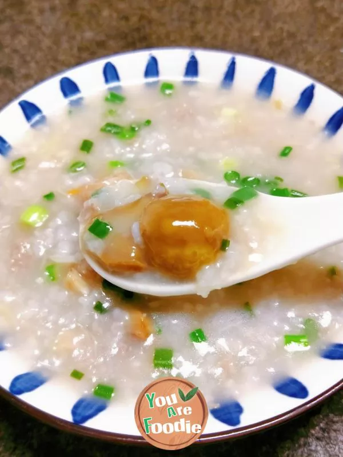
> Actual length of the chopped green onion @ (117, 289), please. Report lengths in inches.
Somewhere around 0.5 inches.
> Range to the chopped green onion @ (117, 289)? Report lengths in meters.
About 0.235 meters.
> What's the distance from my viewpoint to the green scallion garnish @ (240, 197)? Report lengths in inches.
It's roughly 9.0 inches from the lens.
